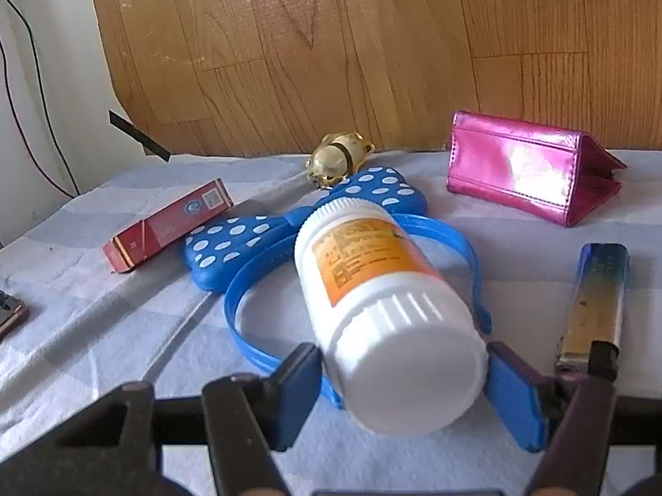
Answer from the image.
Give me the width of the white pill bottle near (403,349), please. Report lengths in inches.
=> 1.5 inches
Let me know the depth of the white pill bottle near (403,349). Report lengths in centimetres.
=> 12.0 centimetres
